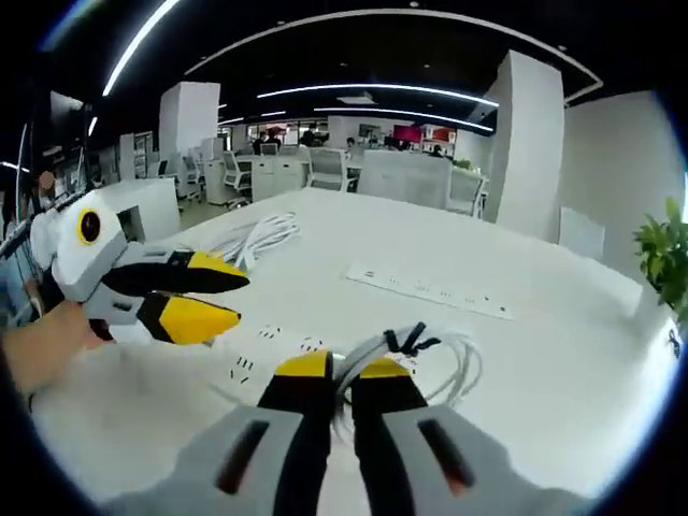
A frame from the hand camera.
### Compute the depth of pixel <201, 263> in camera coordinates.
Around 0.144 meters.

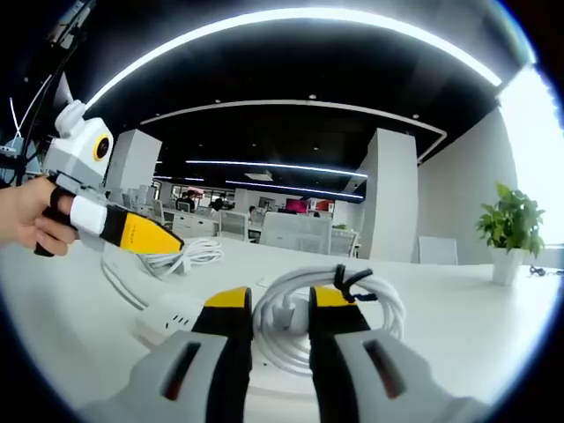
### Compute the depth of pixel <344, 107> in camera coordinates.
Around 2.370 meters.

